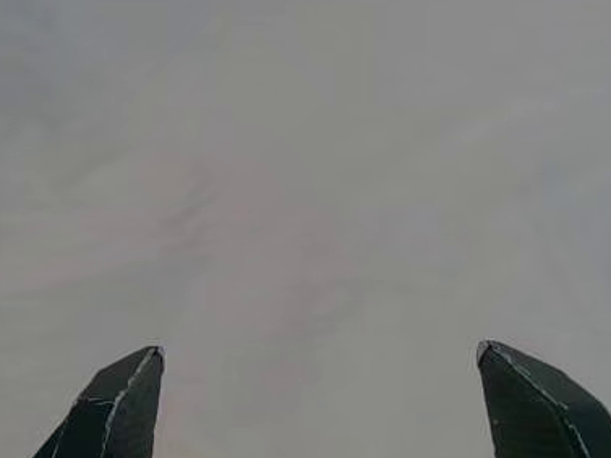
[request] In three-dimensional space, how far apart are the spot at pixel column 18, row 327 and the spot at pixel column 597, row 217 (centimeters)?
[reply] The distance separating the spot at pixel column 18, row 327 and the spot at pixel column 597, row 217 is roughly 38.1 cm.
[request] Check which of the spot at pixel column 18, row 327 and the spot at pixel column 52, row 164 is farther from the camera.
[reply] Between the spot at pixel column 18, row 327 and the spot at pixel column 52, row 164, the one lying at greater depth is the spot at pixel column 52, row 164.
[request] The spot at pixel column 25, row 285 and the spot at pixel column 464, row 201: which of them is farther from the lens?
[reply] Of the spot at pixel column 25, row 285 and the spot at pixel column 464, row 201, the one farther from the camera is the spot at pixel column 464, row 201.
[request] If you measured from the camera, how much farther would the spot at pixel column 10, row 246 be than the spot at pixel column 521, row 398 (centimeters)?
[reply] The depth gap between the spot at pixel column 521, row 398 and the farther spot at pixel column 10, row 246 is 29.4 cm.
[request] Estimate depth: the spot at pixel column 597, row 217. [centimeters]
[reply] In this image, the depth of the spot at pixel column 597, row 217 is roughly 47.1 cm.
